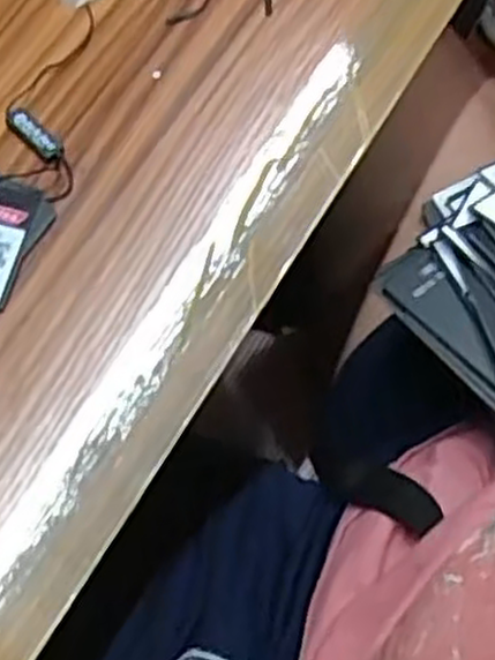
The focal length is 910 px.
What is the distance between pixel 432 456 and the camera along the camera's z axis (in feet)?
1.413

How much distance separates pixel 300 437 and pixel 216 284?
222mm

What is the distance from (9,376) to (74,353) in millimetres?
26

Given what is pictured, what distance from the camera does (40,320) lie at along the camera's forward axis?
347 mm

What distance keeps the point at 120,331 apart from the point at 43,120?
0.334 feet

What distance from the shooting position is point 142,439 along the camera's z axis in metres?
0.336

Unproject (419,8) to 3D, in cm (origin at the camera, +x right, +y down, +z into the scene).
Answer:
(7.8, -14.8, 41.8)

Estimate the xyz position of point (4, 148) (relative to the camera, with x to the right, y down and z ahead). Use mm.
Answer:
(-103, -77, 373)

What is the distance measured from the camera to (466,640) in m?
0.218

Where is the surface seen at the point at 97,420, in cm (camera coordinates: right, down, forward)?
(-5.6, 3.4, 33.6)

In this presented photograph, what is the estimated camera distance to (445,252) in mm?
423

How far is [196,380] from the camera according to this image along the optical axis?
0.348 m

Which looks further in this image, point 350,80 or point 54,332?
point 350,80

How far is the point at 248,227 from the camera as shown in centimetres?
36.9

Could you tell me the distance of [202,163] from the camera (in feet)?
1.251

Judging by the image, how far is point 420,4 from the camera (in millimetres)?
419

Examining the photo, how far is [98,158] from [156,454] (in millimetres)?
128

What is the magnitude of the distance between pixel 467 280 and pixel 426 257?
2.3 centimetres

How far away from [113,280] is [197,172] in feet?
0.200
